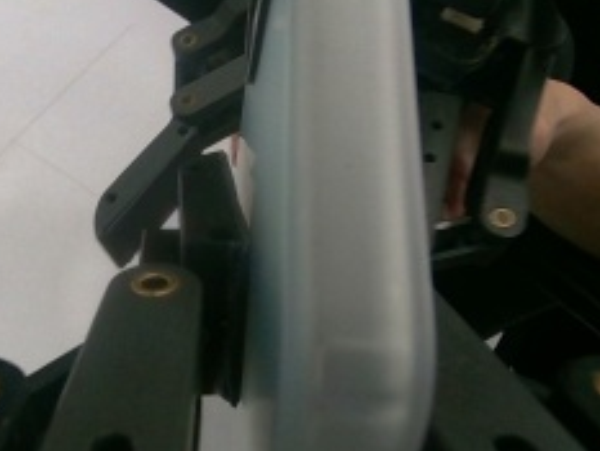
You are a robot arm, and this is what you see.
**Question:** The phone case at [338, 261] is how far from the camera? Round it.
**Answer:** 0.06 meters

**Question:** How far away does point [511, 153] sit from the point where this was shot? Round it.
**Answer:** 0.16 meters

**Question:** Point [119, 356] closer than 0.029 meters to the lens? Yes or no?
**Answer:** No

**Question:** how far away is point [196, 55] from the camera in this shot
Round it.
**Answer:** 0.18 meters

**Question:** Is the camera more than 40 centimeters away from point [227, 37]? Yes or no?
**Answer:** No

